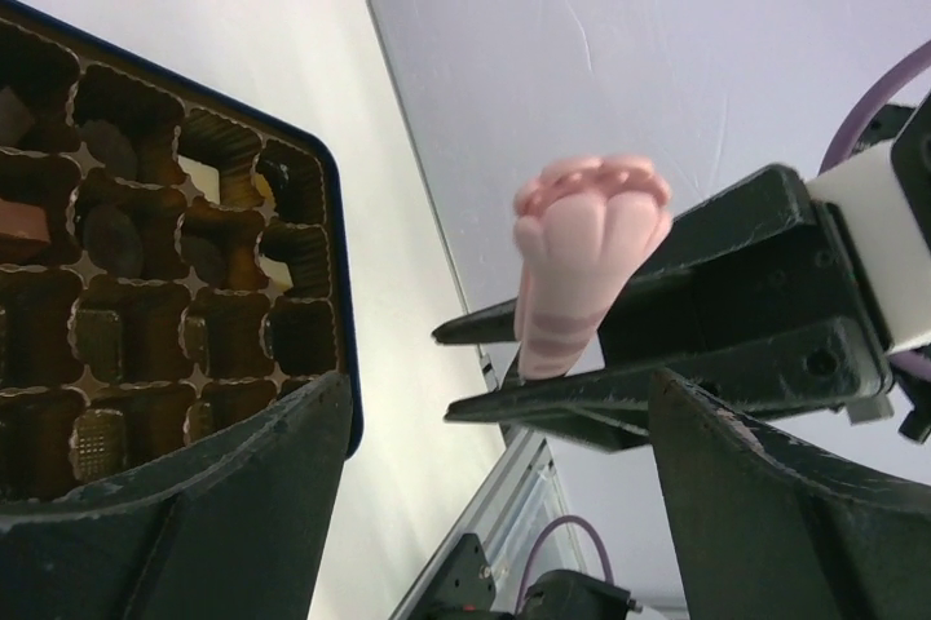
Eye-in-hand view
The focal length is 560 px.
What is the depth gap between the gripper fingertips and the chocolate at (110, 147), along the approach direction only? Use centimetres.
13.3 centimetres
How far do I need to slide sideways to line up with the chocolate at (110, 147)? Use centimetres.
17.3 centimetres to the left
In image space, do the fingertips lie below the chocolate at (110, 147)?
yes
